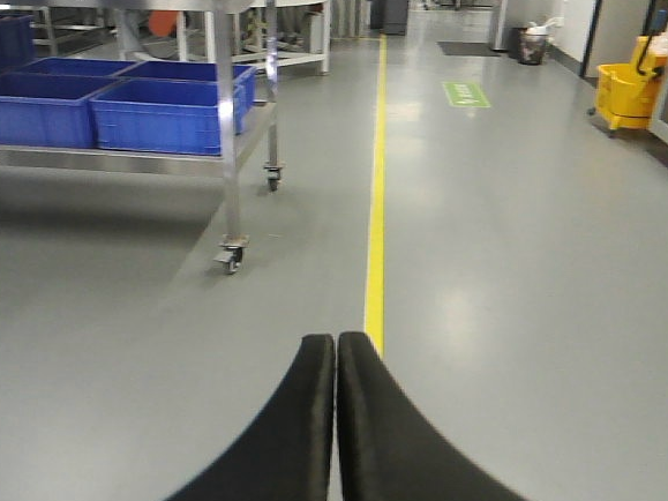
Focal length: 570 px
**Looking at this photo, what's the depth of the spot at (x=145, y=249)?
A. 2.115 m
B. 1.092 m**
A

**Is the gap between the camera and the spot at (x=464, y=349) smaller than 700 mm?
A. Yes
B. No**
B

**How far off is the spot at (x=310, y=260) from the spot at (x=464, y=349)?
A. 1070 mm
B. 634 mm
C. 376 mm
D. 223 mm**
B

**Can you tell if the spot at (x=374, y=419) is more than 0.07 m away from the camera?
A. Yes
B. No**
A

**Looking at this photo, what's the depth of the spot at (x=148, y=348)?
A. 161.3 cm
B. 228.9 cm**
A

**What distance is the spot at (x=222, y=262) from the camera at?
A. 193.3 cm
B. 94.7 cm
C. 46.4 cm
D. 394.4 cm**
A

